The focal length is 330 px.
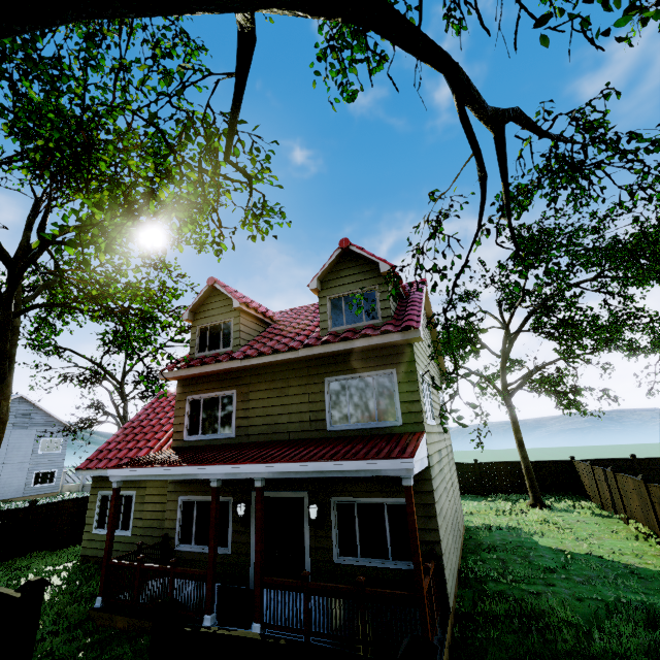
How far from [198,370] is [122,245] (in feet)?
13.5

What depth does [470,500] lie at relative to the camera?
19.0m

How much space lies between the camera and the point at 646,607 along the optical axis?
22.1 feet

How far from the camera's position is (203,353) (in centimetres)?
1120

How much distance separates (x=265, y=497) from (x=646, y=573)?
10.2m

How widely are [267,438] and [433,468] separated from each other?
451 centimetres

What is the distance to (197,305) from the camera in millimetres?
11781

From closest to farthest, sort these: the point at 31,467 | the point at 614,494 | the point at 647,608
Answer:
the point at 647,608
the point at 614,494
the point at 31,467

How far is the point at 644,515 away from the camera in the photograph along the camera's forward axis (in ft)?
37.2

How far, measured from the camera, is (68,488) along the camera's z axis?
115 feet

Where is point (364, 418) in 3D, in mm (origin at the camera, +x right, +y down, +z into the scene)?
(891, 2273, 8508)

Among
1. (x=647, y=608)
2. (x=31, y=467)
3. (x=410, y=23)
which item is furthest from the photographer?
(x=31, y=467)

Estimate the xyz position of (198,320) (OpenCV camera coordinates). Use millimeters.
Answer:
(-4663, -347, 11703)

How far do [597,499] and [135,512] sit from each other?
2031 cm

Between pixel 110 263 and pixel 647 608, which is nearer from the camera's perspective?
pixel 647 608

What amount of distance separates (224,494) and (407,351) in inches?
260

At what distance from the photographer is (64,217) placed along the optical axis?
5047mm

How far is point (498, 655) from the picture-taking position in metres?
5.80

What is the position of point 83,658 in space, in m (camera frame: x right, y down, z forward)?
(-4.86, 6.47, 6.50)

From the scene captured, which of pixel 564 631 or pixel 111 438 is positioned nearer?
pixel 564 631

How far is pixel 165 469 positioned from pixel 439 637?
668 cm

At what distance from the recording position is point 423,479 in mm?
7559

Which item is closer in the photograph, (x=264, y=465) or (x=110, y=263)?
(x=264, y=465)
